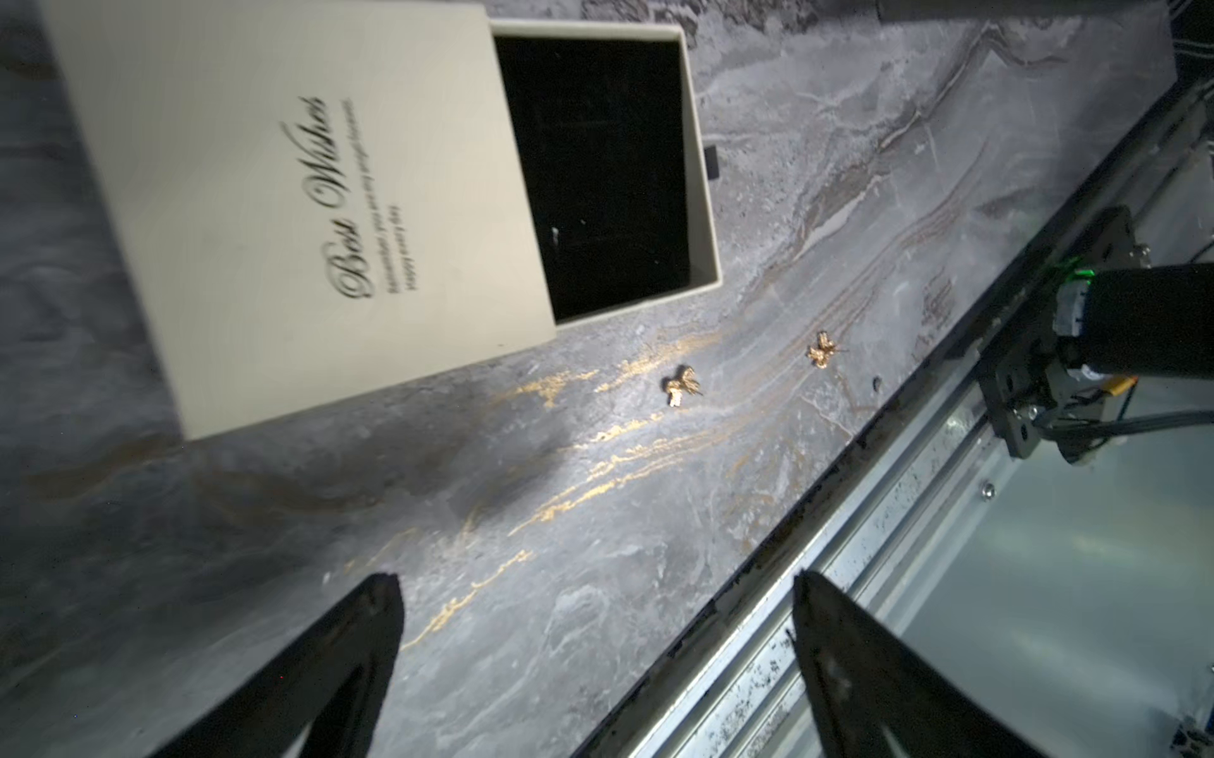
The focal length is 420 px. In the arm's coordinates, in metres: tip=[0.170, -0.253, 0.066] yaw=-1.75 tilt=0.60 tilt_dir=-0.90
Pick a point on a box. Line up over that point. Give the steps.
Box: at (398, 187)
Where the gripper would land: (530, 508)
Error right in the picture ≈ -0.039 m
Error up in the picture ≈ 0.088 m
Picture right, in the arm's axes = (cos(yaw), sin(yaw)) = (cos(-1.75), sin(-1.75)) = (-0.178, -0.984)
Picture up, in the arm's axes = (-sin(yaw), cos(yaw)) = (0.984, -0.178)
Move = error right × picture right + error up × picture up = -0.039 × (-0.178, -0.984) + 0.088 × (0.984, -0.178) = (0.094, 0.023) m
New position = tip + move = (0.170, -0.253) + (0.094, 0.023) = (0.264, -0.230) m
Distance to move = √(0.094² + 0.023²) = 0.097 m
Lined up before moving (within 0.02 m)? 0.097 ≥ 0.02, so no
